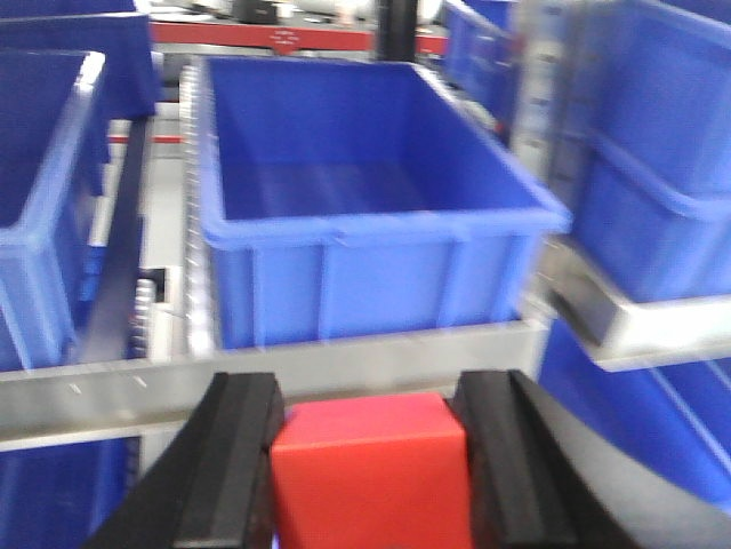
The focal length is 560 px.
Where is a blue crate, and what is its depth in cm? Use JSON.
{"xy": [328, 195], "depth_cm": 91.7}
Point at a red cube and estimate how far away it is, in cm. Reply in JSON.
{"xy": [371, 475], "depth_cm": 9.9}
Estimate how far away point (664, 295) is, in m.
0.690
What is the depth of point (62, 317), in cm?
53.5
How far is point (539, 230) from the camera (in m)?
0.581
